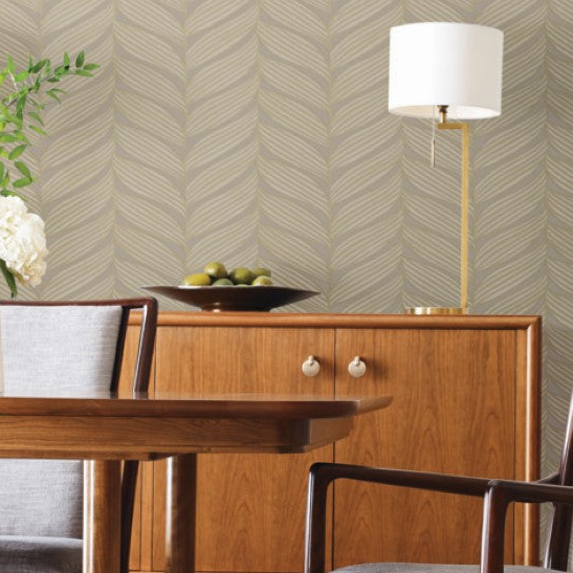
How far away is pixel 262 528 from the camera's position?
332 cm

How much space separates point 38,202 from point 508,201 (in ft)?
4.60

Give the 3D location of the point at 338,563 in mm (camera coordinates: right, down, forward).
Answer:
(134, 707, 3315)

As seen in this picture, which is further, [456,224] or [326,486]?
[456,224]

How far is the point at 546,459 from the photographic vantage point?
12.3ft

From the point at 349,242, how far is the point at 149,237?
0.60 meters

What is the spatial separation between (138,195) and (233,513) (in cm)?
107

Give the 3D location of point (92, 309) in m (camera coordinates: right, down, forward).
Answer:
(-0.39, 0.05, 2.60)

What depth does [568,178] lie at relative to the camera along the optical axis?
3.83m

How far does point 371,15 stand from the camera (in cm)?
390

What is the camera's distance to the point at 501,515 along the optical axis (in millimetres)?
1837

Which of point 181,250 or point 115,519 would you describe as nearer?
point 115,519

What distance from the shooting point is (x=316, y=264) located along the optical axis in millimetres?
3849

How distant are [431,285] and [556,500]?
2016mm

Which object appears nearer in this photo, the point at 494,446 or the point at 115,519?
the point at 115,519

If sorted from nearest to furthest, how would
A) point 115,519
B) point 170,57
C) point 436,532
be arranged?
point 115,519, point 436,532, point 170,57

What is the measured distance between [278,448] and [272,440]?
0.04 feet

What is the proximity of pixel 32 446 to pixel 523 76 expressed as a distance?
8.40 feet

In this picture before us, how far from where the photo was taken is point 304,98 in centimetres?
389

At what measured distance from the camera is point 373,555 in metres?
3.32

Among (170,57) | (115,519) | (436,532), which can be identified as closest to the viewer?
(115,519)

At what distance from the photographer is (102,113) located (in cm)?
391

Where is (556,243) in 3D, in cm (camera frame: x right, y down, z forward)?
(79, -13, 382)
